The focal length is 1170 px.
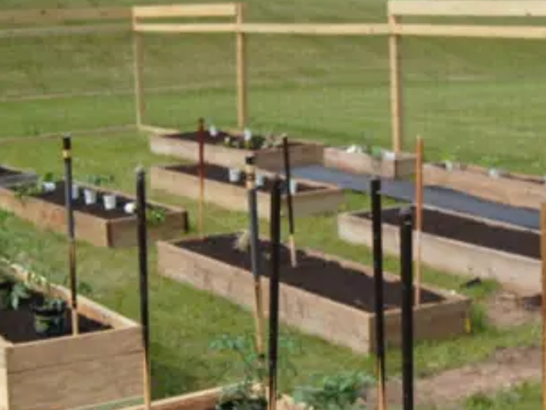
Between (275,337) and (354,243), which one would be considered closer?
(275,337)

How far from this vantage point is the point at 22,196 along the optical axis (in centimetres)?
1092

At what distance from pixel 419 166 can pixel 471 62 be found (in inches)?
962

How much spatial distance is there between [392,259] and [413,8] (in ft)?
14.8

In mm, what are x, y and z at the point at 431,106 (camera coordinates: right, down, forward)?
(2918, -1798, 21267)

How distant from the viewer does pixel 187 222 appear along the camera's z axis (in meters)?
10.1

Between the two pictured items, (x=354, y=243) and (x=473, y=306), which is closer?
(x=473, y=306)

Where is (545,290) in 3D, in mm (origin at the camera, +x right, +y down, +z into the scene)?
(808, 254, 3420)

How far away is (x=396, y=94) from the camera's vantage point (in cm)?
1289

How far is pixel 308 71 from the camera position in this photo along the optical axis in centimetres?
2788

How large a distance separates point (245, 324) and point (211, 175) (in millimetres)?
5077

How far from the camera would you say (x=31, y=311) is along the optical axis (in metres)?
6.50

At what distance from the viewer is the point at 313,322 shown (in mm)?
6960

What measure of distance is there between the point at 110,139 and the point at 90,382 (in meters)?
11.7

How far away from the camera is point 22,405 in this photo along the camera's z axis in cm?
558

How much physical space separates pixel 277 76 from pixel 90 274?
1854 centimetres

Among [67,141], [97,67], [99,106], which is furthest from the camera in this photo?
[97,67]

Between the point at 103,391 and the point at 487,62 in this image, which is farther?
the point at 487,62

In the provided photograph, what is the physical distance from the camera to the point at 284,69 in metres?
27.7

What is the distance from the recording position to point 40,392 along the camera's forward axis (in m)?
5.60

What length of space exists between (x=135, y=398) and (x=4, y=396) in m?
0.62

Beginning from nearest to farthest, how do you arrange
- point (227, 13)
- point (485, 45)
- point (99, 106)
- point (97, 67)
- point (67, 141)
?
point (67, 141), point (227, 13), point (99, 106), point (97, 67), point (485, 45)

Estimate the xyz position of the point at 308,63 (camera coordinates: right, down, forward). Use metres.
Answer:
(0.86, -3.45, 28.55)
